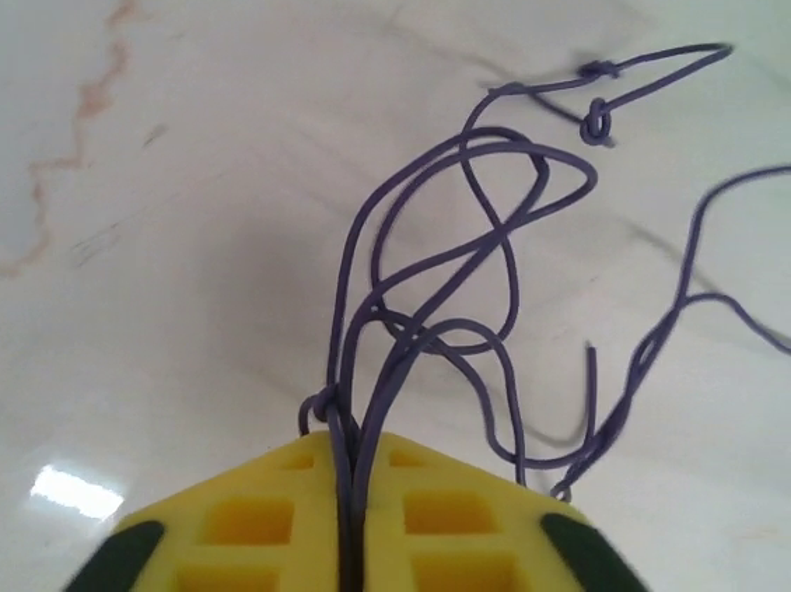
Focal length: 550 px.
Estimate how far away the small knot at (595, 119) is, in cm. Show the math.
True size: about 1.2 cm
Opposite edges: (595, 98), (595, 144)
Size in the image = 144 - 98 = 46 px
Depth = focal length * true size / size in the image = 550 * 1.2 / 46 = 14.3 cm
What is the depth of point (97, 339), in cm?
12.6
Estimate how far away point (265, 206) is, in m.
0.133
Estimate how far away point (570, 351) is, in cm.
14.3
